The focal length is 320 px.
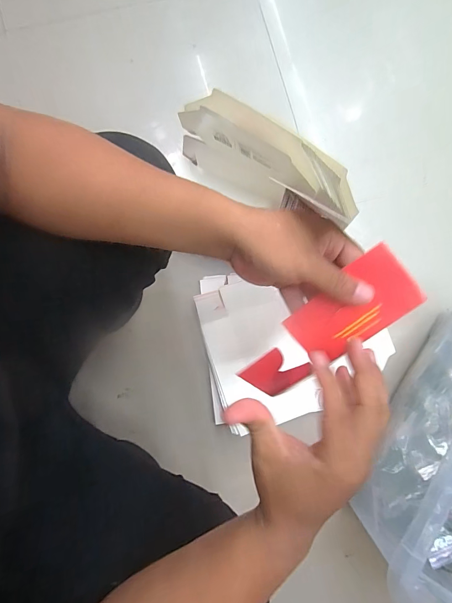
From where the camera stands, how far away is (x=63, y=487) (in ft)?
1.204

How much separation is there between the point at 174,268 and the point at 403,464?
560 mm

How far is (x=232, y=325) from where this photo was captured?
2.198 ft

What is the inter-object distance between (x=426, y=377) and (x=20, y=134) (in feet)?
2.320

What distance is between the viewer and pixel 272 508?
9.68 inches

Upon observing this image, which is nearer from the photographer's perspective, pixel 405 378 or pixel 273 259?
pixel 273 259

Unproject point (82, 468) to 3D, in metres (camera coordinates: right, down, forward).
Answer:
(-0.176, 0.203, 0.392)

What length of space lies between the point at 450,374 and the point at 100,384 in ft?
2.204

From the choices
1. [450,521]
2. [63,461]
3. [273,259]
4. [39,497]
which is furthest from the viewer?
[450,521]

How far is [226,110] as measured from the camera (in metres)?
0.515

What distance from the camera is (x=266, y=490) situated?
24.9 centimetres

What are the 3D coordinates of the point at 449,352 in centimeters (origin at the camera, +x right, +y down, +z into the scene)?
(41.7, 9.4, 60.0)

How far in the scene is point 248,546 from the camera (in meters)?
0.248

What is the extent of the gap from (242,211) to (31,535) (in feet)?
1.204

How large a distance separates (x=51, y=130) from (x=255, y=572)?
1.278ft

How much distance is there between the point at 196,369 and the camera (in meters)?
0.682

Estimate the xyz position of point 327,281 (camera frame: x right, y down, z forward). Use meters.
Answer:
(0.082, -0.016, 0.258)

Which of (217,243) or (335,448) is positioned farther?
(217,243)

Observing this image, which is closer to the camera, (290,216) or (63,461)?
(290,216)

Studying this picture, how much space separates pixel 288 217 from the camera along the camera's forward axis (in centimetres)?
26.1

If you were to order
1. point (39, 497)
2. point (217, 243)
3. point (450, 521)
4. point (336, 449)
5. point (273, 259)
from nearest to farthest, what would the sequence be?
point (336, 449) → point (273, 259) → point (217, 243) → point (39, 497) → point (450, 521)

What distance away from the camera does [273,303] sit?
66.1cm

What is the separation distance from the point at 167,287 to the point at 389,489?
554 millimetres
